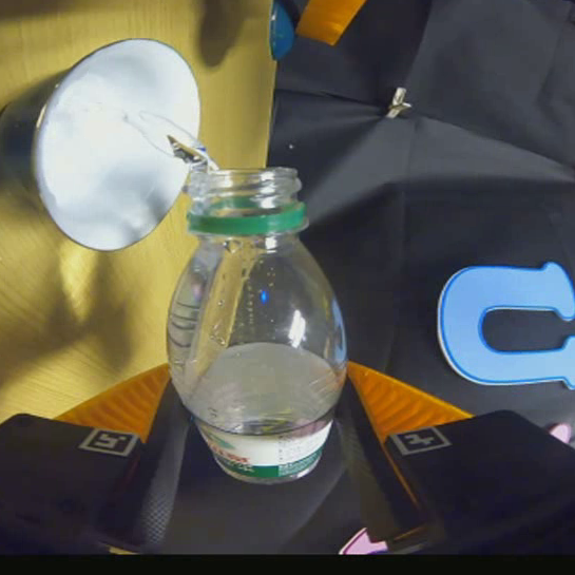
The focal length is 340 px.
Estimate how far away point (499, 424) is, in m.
0.062
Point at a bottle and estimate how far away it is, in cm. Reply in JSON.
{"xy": [255, 346], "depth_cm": 8.8}
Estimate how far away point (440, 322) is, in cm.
46.4
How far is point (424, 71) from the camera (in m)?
0.548
